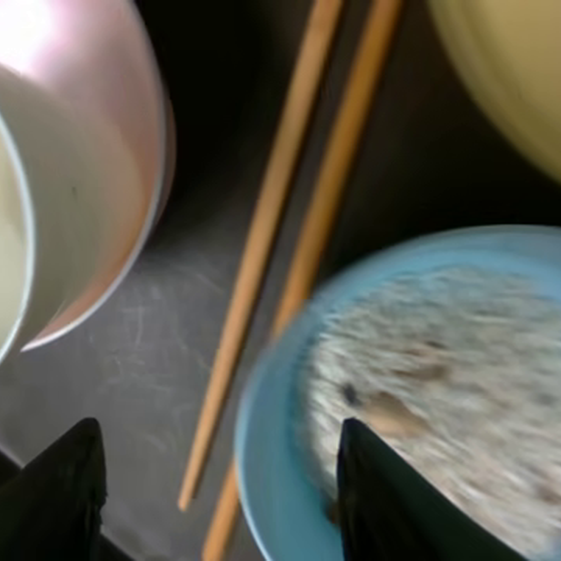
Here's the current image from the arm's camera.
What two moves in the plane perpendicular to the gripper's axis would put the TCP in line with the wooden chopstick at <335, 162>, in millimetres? right: 37 millimetres / up: 39 millimetres
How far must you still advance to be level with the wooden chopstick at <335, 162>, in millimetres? 84 millimetres
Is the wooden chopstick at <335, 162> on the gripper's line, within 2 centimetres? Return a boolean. false
